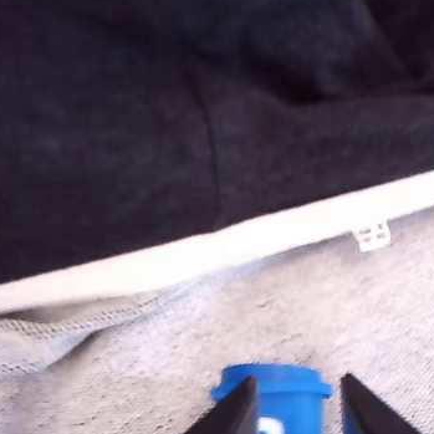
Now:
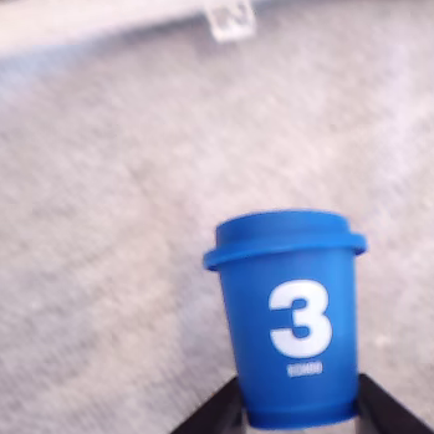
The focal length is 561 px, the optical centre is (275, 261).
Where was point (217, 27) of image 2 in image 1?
[362, 243]
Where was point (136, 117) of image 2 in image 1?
[299, 316]
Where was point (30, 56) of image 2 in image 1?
[216, 275]
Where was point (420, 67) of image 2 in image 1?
out of view
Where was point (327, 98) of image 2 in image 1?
out of view
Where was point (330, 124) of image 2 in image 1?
out of view
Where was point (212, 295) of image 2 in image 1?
out of view
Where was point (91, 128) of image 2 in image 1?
[264, 327]
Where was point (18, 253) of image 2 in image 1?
out of view
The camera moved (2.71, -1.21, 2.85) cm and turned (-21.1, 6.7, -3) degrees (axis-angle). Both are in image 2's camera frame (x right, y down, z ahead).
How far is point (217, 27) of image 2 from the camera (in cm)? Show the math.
In image 1: (362, 243)
Lens distortion: small
With the camera's turn undone = (362, 243) rotated by (21.1, -6.7, 3) degrees = (306, 28)
Parallax in x = 306 − 217 = 89 px
Pixels from centre = 306 − 275 = 31 px
Depth = (focal length × move right − pixels from centre × move ahead) ÷ parallax = (561 × 2.71 − 31 × 2.85) ÷ 89 = (1520.31 − 88.35) ÷ 89 = 1431.96 ÷ 89 = 16.1 cm
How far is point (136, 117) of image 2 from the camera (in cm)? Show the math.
In image 1: (299, 316)
Lens distortion: small
With the camera's turn undone = (299, 316) rotated by (21.1, -6.7, 3) degrees = (235, 105)
Parallax in x = 235 − 136 = 99 px
Pixels from centre = 235 − 275 = -40 px
Depth = (focal length × move right − pixels from centre × move ahead) ÷ parallax = (561 × 2.71 − (-40) × 2.85) ÷ 99 = (1520.31 − (-114)) ÷ 99 = 1634.31 ÷ 99 = 16.5 cm
